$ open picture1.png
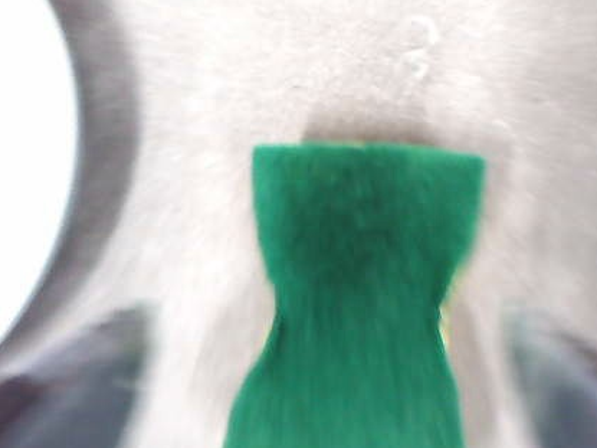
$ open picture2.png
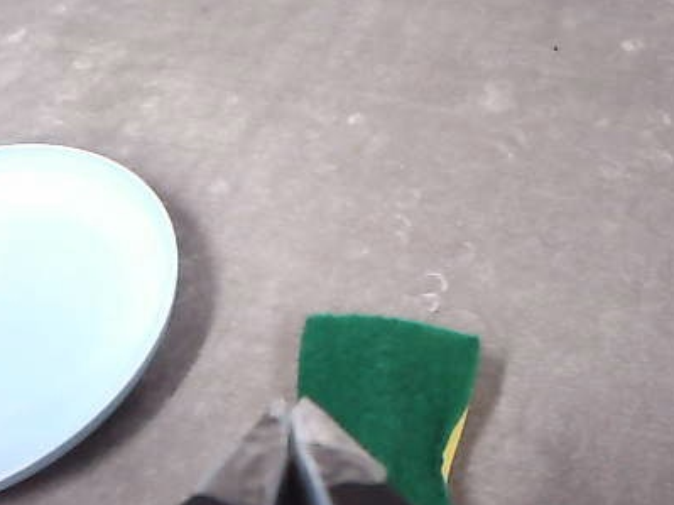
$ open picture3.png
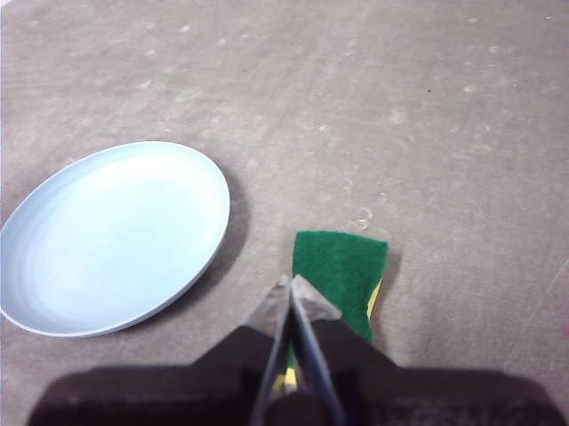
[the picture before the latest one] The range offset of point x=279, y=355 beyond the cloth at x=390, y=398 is 57mm.
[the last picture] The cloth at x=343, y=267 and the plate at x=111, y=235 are 210mm apart.
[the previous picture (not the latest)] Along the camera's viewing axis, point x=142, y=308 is 334mm out.
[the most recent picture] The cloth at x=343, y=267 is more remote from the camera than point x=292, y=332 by 153mm.
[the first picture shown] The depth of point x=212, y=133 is 224mm.
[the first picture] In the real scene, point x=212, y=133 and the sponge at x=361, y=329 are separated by 89mm, point to point.
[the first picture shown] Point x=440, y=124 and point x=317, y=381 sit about 92mm from each other.
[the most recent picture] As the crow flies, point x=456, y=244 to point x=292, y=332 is 231mm.
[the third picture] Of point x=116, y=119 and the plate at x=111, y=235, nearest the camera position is the plate at x=111, y=235.
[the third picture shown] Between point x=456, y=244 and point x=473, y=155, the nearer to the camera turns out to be point x=456, y=244.
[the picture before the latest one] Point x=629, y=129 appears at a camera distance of 395mm.
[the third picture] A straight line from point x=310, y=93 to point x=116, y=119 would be 229mm long.
